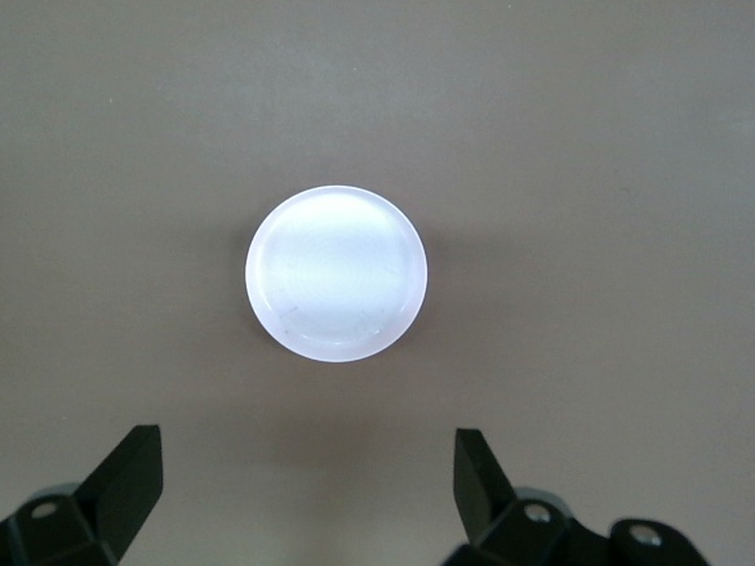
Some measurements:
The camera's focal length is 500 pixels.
What lateral offset do the fingertips have to make up to be aligned with the white plate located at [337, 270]? I need it in millimetres.
right 6
How far must the end effector move forward until its tips are level with the white plate? I need it in millimetres.
365
